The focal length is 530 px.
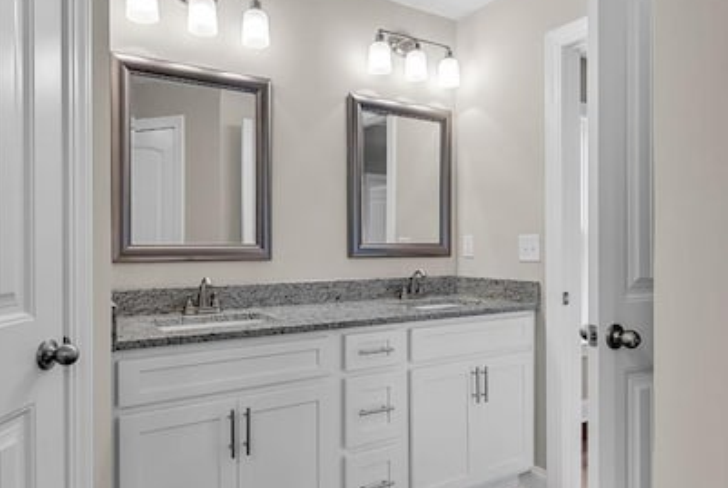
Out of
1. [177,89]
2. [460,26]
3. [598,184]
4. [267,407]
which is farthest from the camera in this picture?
[460,26]

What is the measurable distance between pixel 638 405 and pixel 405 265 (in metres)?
1.48

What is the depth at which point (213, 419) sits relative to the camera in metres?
1.69

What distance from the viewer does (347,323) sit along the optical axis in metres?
1.95

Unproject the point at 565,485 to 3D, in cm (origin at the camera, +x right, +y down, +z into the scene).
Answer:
(91, 109, 235)

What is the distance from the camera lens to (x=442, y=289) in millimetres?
2871

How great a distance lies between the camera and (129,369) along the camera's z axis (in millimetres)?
1563

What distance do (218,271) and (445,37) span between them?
1798 mm

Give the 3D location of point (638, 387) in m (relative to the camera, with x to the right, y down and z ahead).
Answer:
(0.76, 0.40, 1.44)

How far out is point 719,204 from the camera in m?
0.92

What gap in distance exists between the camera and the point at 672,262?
101cm

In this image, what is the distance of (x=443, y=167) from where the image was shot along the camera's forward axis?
9.54 feet

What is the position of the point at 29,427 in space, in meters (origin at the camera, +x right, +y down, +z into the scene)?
(-0.66, 0.36, 1.05)

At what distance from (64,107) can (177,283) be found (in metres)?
1.11

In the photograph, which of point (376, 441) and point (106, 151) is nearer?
point (106, 151)

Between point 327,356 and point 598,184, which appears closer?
point 598,184

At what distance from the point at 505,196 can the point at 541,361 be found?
82cm

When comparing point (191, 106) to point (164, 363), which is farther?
point (191, 106)

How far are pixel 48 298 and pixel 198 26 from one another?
4.59ft

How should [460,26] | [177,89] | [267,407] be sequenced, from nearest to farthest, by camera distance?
[267,407], [177,89], [460,26]

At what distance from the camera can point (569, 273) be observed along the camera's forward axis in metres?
2.40

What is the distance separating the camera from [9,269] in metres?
0.99

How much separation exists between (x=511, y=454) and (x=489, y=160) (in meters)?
1.44
